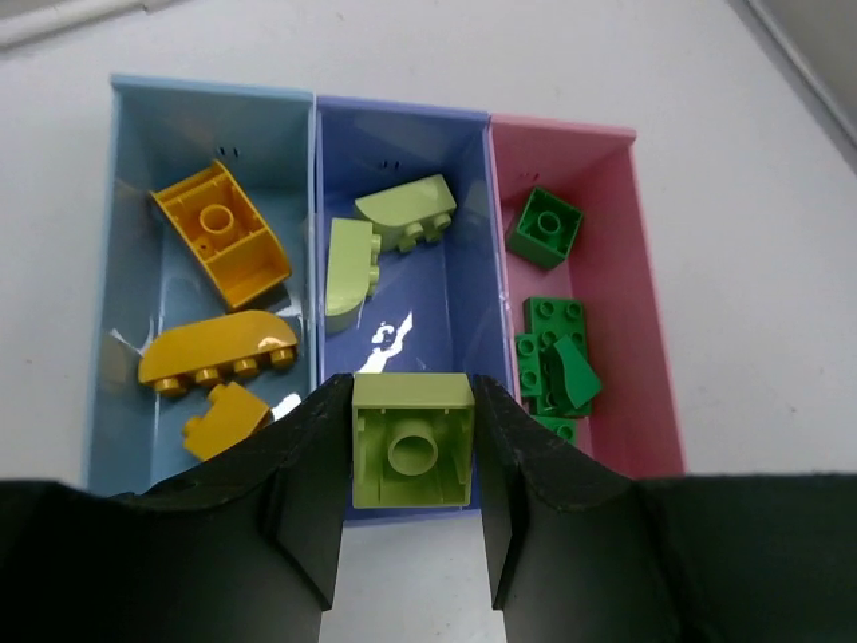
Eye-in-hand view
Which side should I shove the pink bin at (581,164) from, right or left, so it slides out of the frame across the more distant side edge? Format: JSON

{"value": "right"}

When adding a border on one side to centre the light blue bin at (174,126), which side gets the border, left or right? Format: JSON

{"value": "left"}

